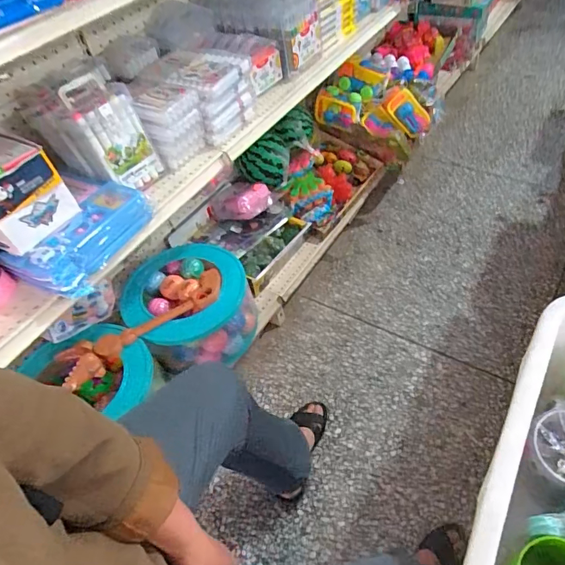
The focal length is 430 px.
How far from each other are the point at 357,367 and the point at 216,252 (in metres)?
0.50

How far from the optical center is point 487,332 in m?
1.19

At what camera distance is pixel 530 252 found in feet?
4.45

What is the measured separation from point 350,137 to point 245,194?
0.49 m

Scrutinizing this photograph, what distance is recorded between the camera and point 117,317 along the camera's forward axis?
1.10m

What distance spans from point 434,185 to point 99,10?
138.0 cm

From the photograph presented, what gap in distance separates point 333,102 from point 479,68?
4.038 feet

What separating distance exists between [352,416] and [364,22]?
117.5 centimetres

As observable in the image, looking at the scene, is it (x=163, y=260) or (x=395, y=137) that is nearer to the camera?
(x=163, y=260)

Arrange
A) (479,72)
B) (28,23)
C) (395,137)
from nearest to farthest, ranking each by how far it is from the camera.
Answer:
(28,23) < (395,137) < (479,72)

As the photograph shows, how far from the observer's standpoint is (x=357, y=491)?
0.99 meters

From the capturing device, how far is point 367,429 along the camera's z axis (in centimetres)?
108.2

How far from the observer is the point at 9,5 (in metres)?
0.55

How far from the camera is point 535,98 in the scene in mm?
2200

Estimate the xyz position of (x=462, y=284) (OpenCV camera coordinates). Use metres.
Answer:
(0.585, 0.008, 1.334)

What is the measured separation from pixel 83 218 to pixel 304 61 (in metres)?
0.69

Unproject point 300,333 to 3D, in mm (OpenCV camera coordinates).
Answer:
(62, 155, 1304)

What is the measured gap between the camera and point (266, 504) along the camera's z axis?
39.77 inches

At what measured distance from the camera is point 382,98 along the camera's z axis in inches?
61.42

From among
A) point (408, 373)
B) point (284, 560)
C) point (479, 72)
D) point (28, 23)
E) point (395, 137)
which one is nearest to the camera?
point (28, 23)

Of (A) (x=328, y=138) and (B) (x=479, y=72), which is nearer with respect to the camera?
(A) (x=328, y=138)

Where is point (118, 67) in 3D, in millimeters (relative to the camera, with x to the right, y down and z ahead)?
(-331, -444, 948)

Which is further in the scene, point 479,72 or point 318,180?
point 479,72
